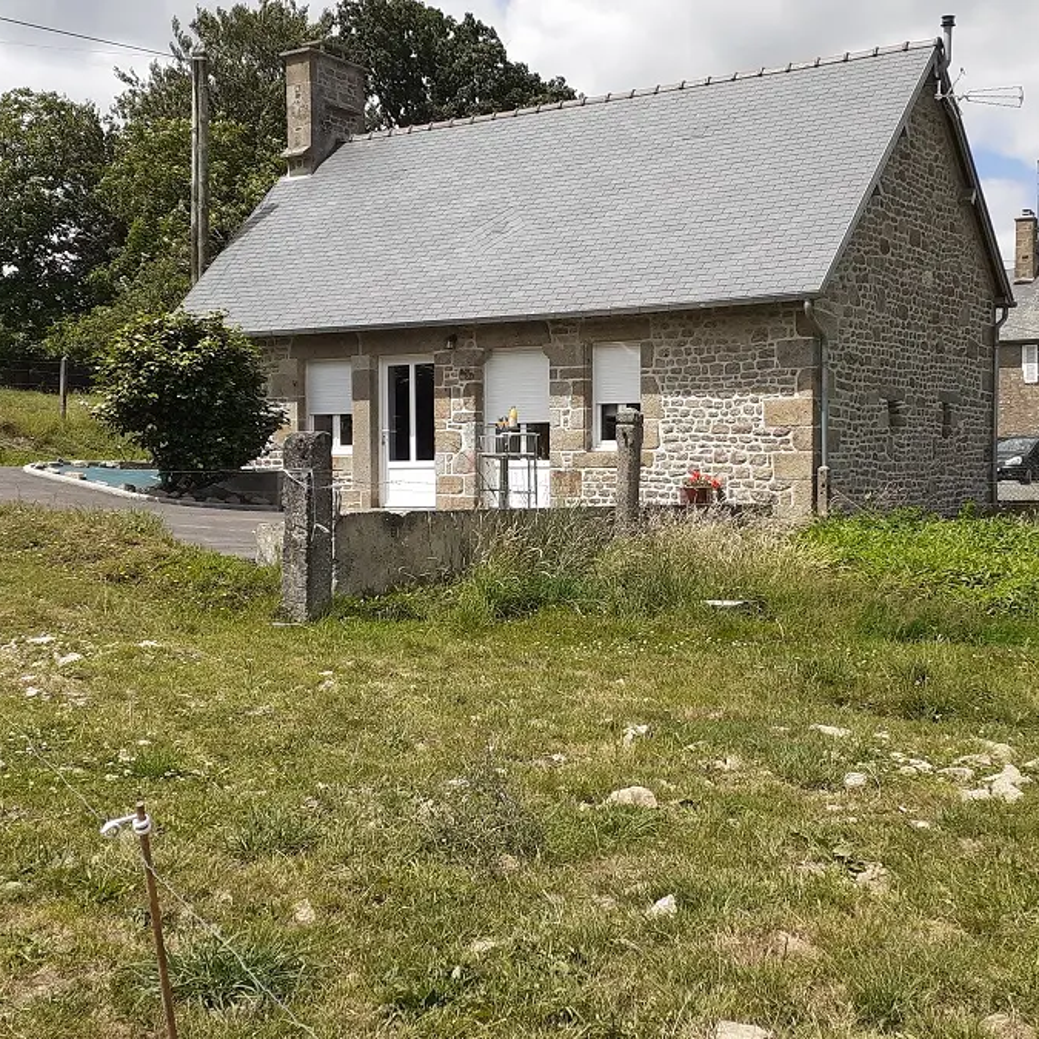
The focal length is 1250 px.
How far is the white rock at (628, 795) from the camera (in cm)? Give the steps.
Endpoints: (606, 797), (658, 801)
Actual size ≈ 21.4 cm
Apparent size = √((658 - 606)² + (801 - 797)²) = 52 px
Depth = focal length · actual size / apparent size = 1250 · 21.4 / 52 = 514.4 cm
